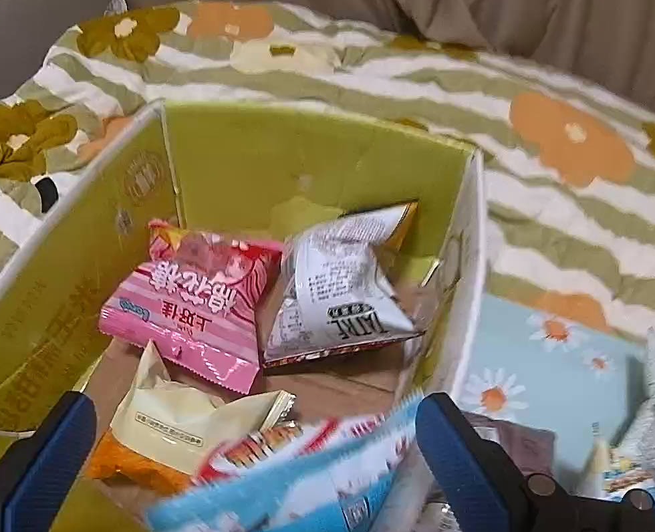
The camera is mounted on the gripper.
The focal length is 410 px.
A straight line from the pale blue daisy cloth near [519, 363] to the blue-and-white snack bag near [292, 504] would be 23.2 cm long.
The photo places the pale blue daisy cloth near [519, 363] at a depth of 29.0 cm.
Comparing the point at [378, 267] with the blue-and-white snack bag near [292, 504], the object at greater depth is the point at [378, 267].
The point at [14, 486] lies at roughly 5.4 cm from the camera.
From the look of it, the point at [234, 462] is 13.9 cm from the camera.
